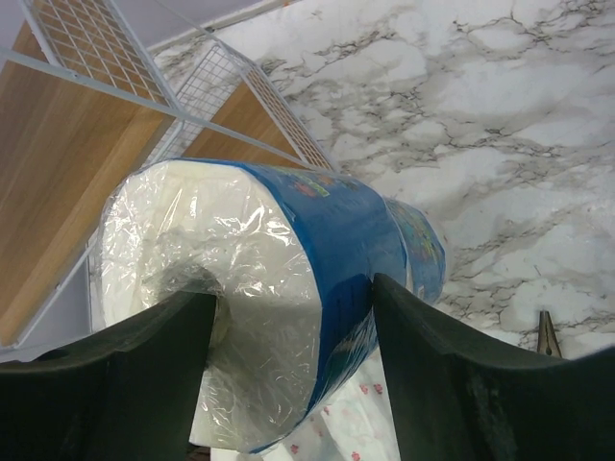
Question: Under 4.2 cm from the camera, the point at (398,393)? Answer yes or no.
Answer: No.

Question: depth from camera for the point at (433,428)
Answer: Roughly 7.3 cm from the viewpoint.

Question: Tell me whether the point at (44,67) is closer to the camera than the point at (504,372). Answer yes or no.
Answer: No.

Question: What's the distance from my viewpoint to the point at (575,312)?
Answer: The point at (575,312) sits about 34.9 cm away.

